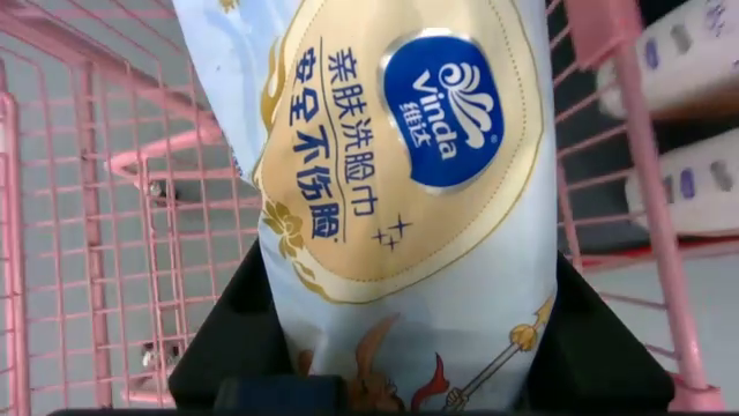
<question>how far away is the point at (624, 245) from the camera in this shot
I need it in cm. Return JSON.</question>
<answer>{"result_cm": 36.4}</answer>
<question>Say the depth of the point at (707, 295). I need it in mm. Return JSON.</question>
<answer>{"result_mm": 373}</answer>
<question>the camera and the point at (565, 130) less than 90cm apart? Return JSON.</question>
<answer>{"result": true}</answer>
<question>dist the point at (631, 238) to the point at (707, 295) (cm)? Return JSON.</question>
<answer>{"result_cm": 9.5}</answer>
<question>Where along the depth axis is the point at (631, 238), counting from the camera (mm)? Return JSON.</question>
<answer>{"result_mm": 365}</answer>
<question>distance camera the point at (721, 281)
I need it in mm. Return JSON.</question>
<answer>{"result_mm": 371}</answer>
